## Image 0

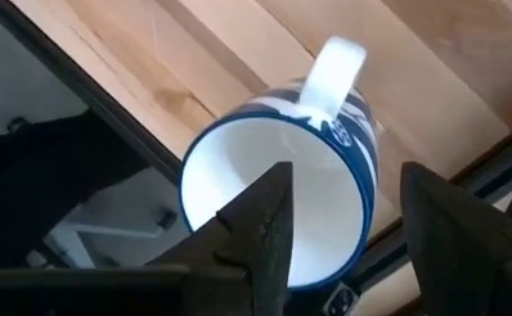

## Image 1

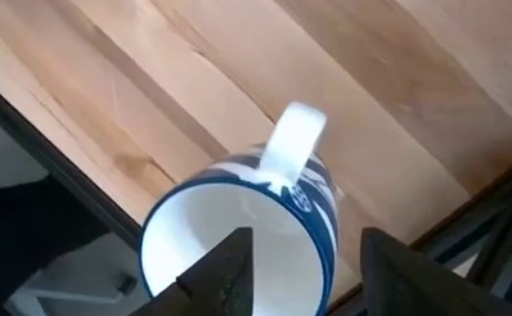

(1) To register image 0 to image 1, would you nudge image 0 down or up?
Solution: Down.
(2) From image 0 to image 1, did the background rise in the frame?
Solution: No.
